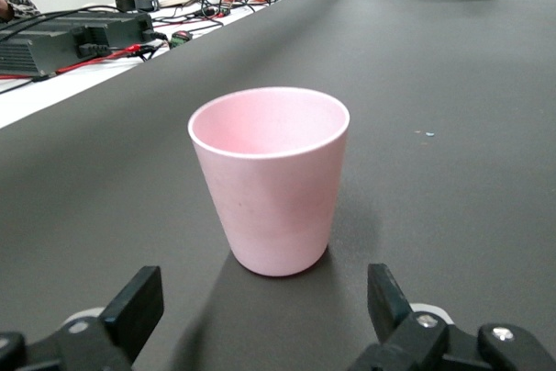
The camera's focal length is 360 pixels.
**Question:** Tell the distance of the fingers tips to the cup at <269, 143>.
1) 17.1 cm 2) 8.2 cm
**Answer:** 2

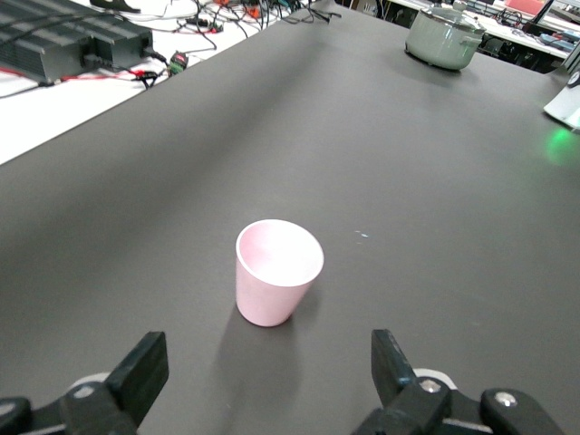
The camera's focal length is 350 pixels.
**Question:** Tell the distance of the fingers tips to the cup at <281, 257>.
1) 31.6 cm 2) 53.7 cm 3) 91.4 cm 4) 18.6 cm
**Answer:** 4

